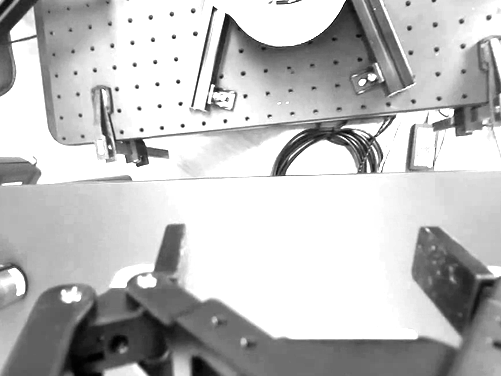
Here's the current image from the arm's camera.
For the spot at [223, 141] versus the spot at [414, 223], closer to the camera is the spot at [414, 223].
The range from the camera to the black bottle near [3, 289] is fifty-nine centimetres.
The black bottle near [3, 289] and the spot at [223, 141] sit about eighty-eight centimetres from each other.
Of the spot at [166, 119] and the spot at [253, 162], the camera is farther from the spot at [253, 162].
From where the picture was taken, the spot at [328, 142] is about one hundred thirty-five centimetres away.
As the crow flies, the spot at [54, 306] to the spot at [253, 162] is one hundred twenty-nine centimetres.
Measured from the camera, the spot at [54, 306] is ten centimetres away.
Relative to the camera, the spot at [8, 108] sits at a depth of one hundred forty-eight centimetres.
